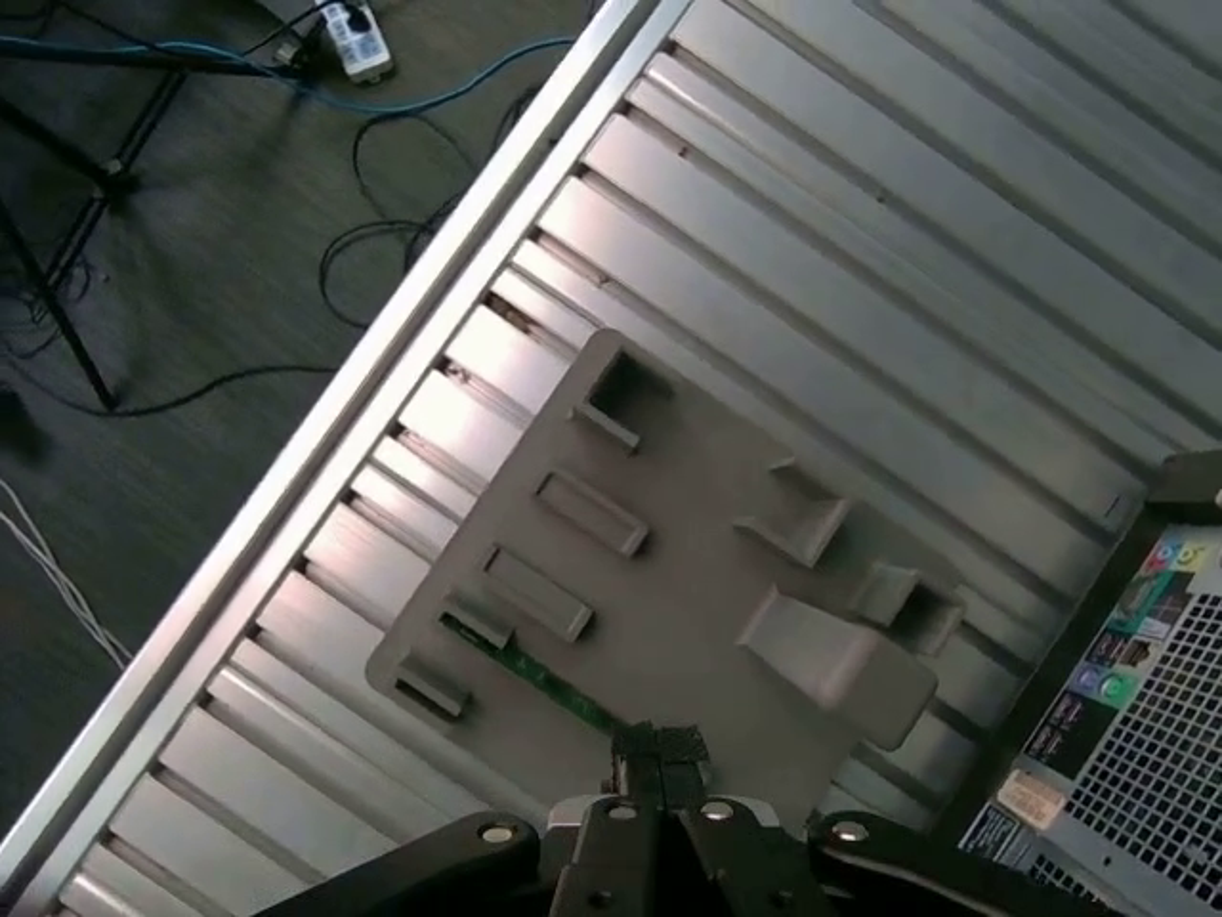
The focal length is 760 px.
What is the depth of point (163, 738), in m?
0.361
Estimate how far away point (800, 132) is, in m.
0.386
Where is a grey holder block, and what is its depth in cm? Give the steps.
Location: (919, 612)
Endpoints: (866, 579), (950, 635)
Span in the image = sqrt((950 - 866)^2 + (635 - 579)^2) = 101 px
True span: about 4.5 cm
Depth = focal length * true span / span in the image = 760 * 4.5 / 101 = 33.9 cm
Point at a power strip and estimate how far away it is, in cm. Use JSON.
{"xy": [363, 52], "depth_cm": 120.5}
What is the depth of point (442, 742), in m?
0.365
